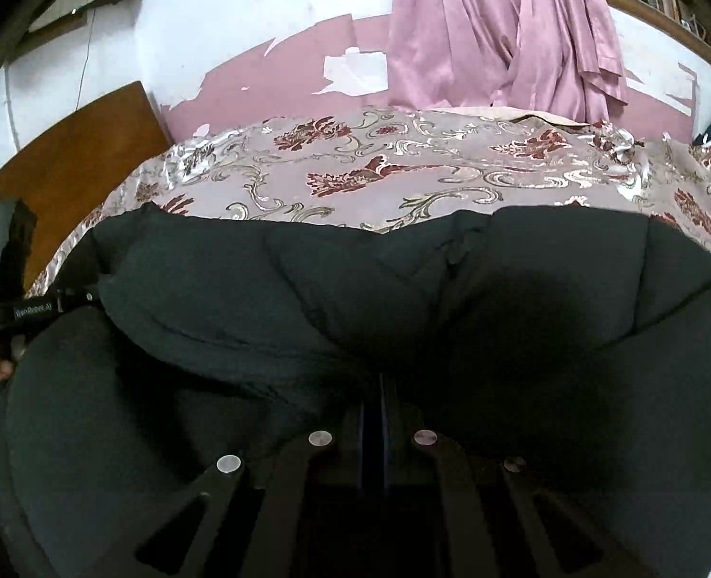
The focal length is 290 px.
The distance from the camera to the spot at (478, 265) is 11.3 cm.
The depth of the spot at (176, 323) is 13.8 cm.
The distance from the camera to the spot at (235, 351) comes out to 12.6 cm.
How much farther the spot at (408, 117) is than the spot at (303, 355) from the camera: 38.2 cm.
